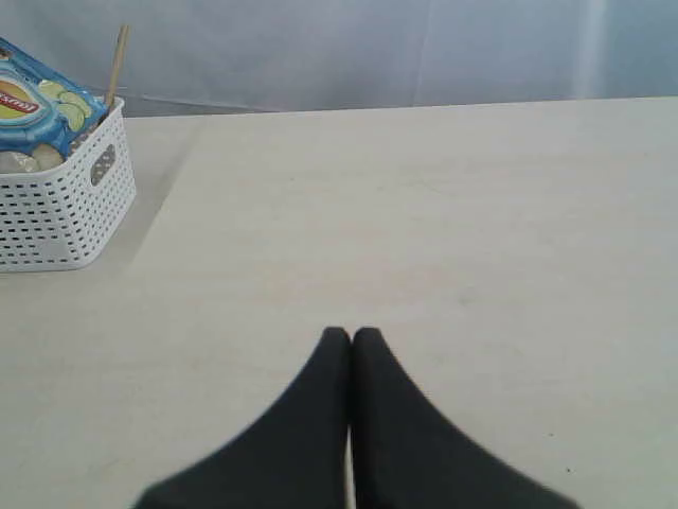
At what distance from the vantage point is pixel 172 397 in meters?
0.32

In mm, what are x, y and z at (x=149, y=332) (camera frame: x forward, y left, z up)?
(360, 129, -68)

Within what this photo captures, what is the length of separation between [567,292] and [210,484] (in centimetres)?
36.3

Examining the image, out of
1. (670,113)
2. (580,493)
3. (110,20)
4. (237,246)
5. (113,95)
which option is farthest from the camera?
(110,20)

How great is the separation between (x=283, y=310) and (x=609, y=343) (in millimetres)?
215

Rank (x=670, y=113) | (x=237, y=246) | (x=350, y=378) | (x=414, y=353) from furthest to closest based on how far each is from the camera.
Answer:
(x=670, y=113)
(x=237, y=246)
(x=414, y=353)
(x=350, y=378)

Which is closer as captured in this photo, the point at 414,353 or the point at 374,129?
the point at 414,353

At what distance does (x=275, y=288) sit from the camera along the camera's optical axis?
39.0 centimetres

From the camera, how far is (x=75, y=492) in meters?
0.27

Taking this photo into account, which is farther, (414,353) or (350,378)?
(414,353)

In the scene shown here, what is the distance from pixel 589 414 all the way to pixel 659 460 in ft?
0.12

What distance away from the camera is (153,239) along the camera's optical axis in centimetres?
45.1

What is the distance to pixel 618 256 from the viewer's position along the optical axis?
1.327 feet

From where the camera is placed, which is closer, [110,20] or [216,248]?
[216,248]

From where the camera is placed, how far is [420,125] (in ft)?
2.01

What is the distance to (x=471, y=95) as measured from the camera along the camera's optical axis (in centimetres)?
90.5

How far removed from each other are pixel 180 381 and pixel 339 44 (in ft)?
2.24

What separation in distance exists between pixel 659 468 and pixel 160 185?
460 mm

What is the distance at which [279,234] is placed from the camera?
1.466 feet

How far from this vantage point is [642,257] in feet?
1.32

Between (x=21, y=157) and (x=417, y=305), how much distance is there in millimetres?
299

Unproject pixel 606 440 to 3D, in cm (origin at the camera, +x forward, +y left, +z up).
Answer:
(28.0, -14.3, -11.0)

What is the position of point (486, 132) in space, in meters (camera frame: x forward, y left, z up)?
(0.589, -0.168, 0.114)
